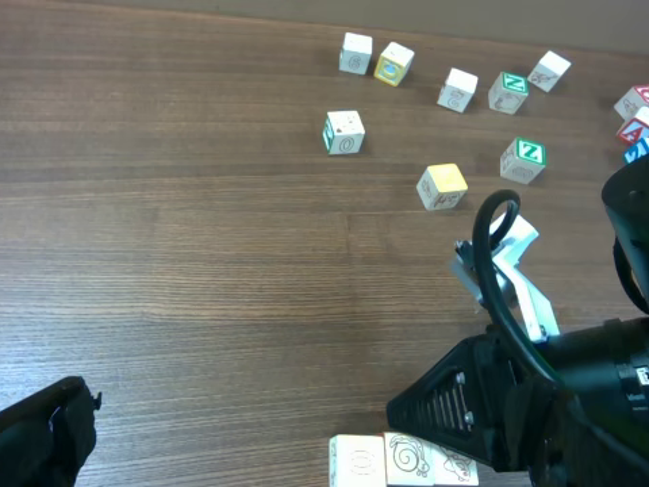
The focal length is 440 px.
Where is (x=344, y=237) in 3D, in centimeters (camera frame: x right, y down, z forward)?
(1.6, -0.5, 38.4)

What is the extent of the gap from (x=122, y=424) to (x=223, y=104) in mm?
304

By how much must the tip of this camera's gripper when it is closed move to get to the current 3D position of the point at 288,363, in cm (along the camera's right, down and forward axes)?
(-2.2, 5.4, 22.5)

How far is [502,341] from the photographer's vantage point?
0.691ft

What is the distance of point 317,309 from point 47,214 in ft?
0.756

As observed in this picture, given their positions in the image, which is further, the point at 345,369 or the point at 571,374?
the point at 345,369

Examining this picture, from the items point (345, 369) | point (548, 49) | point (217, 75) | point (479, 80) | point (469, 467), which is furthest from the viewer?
point (548, 49)

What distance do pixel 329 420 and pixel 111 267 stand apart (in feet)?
0.655

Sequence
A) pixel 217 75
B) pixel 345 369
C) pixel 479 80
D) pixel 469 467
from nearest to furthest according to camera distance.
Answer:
pixel 469 467
pixel 345 369
pixel 217 75
pixel 479 80

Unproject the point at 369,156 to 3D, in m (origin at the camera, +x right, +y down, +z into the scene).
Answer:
(0.044, -0.086, 0.437)

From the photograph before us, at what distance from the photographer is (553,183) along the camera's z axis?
0.464m

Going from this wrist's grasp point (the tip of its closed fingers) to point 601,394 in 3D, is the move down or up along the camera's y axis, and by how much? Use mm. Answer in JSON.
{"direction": "down", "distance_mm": 34}

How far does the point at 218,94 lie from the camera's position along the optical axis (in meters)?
0.445

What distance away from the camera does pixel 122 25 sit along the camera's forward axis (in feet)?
1.554

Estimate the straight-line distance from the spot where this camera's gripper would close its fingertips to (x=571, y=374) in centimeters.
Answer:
16.7

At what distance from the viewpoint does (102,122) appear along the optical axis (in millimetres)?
401

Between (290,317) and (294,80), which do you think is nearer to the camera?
(290,317)

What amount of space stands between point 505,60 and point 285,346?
46.5 cm

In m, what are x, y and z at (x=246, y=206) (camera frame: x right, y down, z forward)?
(-0.068, -0.032, 0.382)

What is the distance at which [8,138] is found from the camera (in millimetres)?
374

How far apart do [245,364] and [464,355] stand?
15.3cm

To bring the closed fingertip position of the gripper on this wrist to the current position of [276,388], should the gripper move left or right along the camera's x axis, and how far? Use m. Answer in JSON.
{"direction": "left", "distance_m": 0.030}

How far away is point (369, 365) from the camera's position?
12.99 inches

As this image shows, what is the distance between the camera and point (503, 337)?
20.5 centimetres

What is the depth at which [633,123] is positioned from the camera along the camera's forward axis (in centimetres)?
50.2

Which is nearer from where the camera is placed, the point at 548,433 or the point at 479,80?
the point at 548,433

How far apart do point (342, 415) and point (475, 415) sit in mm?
106
